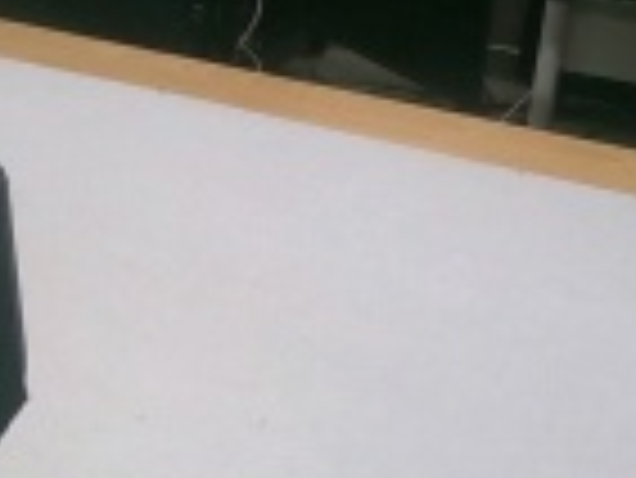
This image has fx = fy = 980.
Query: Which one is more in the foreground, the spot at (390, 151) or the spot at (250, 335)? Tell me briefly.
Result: That's the spot at (250, 335).
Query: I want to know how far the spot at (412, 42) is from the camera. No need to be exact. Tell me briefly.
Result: It's roughly 234 cm from the lens.
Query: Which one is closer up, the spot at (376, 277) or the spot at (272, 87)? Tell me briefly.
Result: The spot at (376, 277) is nearer the lens.
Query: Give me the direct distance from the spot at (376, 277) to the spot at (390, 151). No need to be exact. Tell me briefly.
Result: Around 12 cm.
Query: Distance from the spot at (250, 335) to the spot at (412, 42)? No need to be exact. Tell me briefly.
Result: Estimated: 207 cm.
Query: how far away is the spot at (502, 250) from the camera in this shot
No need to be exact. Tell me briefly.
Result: It's about 42 cm away.
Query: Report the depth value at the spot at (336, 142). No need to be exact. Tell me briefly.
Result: The spot at (336, 142) sits about 50 cm away.
